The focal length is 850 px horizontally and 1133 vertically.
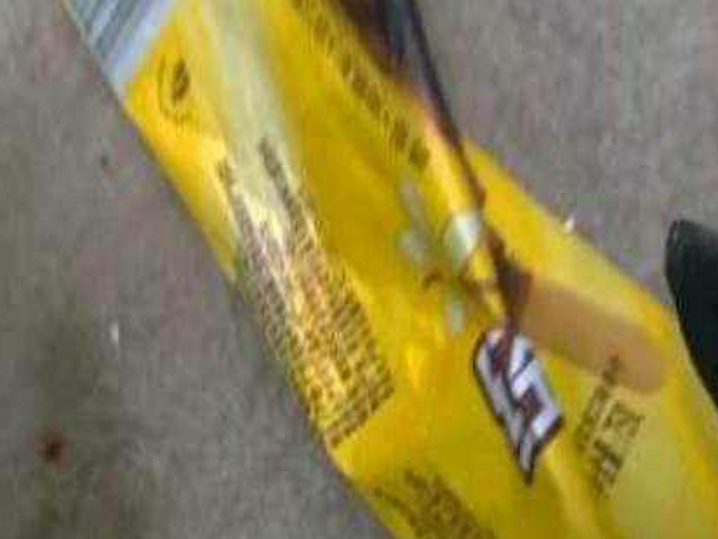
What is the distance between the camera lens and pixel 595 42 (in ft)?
0.535

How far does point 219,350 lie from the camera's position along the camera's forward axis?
14.3 centimetres

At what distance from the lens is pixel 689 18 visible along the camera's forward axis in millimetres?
166

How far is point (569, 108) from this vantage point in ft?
0.524

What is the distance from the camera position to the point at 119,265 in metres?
0.143

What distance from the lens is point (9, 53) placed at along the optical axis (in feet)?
0.488

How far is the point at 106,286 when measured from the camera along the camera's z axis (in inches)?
5.60

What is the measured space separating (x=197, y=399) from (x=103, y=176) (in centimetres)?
3.4

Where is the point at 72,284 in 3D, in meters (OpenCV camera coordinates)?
(-0.050, 0.002, 0.141)

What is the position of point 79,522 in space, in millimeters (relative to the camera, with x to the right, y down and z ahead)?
(-46, 31, 134)

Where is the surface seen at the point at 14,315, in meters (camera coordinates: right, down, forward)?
(-0.059, 0.006, 0.139)

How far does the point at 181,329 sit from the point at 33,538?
3.5 centimetres

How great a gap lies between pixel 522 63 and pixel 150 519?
0.091 m

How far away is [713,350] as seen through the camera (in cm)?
11.8

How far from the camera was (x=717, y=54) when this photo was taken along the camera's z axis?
164mm
